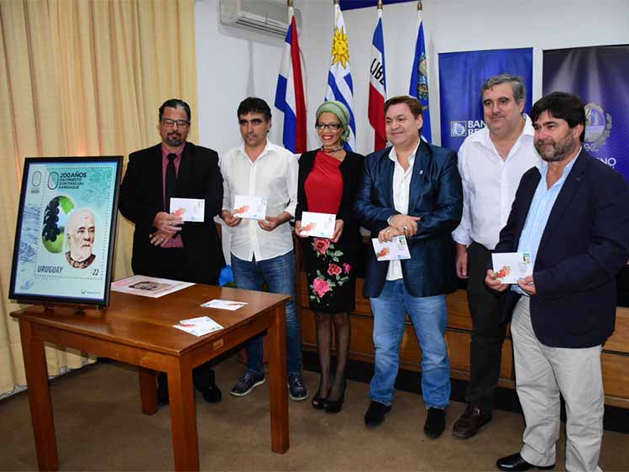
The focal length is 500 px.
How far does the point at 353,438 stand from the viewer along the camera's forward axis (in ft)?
8.42

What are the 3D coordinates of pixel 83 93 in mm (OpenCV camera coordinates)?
(-1526, -941, 3337)

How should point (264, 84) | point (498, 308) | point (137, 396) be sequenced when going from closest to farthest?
point (498, 308) → point (137, 396) → point (264, 84)

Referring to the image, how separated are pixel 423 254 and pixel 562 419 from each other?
3.96 feet

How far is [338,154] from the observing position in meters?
2.69

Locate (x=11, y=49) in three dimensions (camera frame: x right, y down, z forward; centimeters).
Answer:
(-175, -107, 292)

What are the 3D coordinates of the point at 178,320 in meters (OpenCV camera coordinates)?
(-0.54, 0.34, 2.01)

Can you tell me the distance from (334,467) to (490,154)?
1630mm

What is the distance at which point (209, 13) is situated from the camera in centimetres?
429

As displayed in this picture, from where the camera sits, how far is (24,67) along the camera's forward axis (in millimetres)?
2985

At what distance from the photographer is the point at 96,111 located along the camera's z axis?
11.2 ft

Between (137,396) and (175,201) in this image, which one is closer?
(175,201)

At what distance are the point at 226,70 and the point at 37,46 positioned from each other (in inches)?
70.1

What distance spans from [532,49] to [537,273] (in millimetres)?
3335

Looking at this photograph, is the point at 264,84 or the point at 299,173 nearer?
the point at 299,173

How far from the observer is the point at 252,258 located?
9.43ft

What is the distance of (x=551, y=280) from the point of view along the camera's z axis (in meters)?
1.82

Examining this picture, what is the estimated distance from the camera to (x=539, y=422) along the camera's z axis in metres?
2.18

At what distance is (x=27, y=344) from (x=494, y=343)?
2163 mm

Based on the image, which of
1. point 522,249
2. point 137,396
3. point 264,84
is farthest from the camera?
point 264,84

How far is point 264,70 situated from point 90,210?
3.33 m

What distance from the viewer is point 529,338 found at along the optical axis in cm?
208

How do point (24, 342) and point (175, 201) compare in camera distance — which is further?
point (175, 201)
